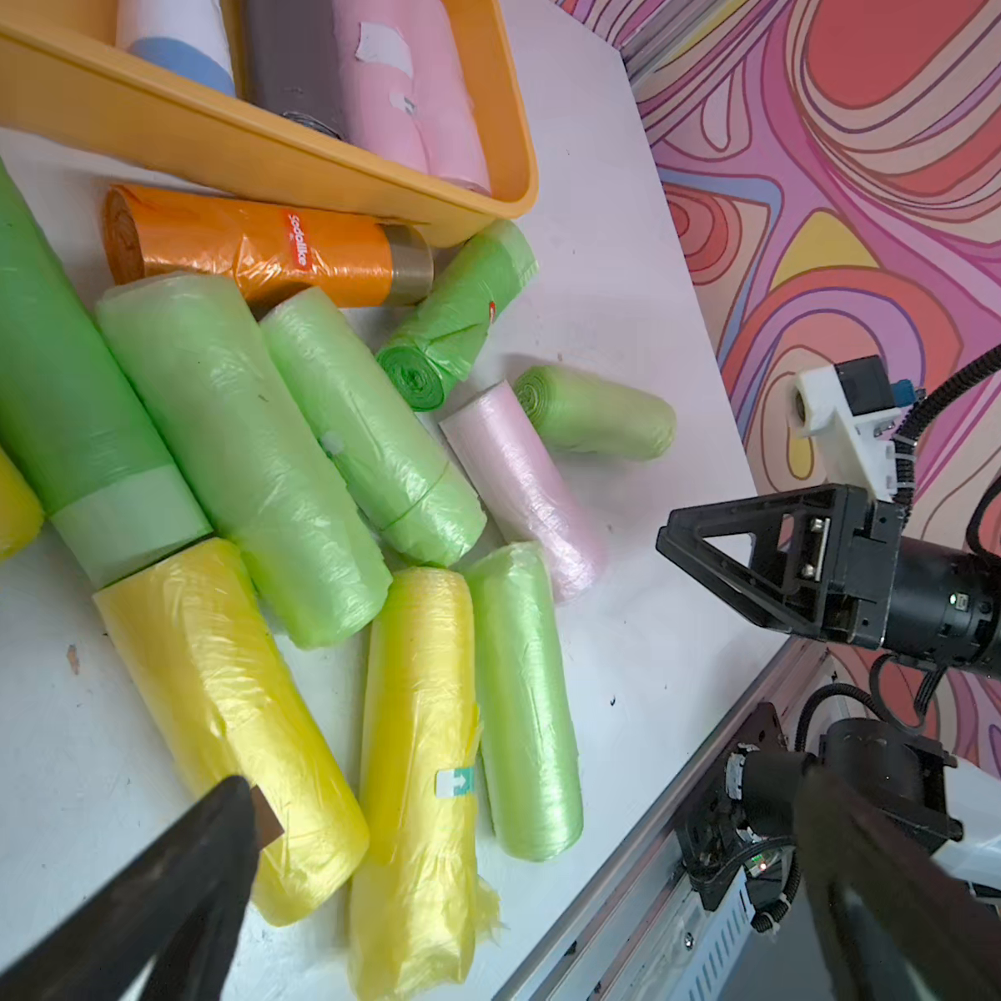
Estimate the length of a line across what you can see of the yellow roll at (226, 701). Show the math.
Physical size ~ 12.7 cm
Edge pixels: (160, 563), (323, 902)
Size in pixels = sqrt((323 - 160)**2 + (902 - 563)**2) = 376 px
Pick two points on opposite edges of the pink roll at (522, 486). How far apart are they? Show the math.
Physical size ~ 12.4 cm
Edge pixels: (471, 402), (584, 589)
Size in pixels = sqrt((584 - 471)**2 + (589 - 402)**2) = 218 px
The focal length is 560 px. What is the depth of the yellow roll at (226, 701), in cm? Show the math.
Distance = focal length * physical size / size in pixels = 560 * 12.7 / 376 = 18.9 cm
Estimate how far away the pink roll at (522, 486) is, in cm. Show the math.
Distance = focal length * physical size / size in pixels = 560 * 12.4 / 218 = 31.9 cm
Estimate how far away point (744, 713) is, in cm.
52.3
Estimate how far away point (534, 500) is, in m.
0.332
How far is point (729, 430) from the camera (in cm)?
65.2
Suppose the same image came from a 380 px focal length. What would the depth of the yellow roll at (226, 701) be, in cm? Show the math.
Distance = focal length * physical size / size in pixels = 380 * 12.7 / 376 = 12.8 cm
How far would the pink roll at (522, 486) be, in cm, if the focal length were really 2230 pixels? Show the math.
Distance = focal length * physical size / size in pixels = 2230 * 12.4 / 218 = 126.8 cm
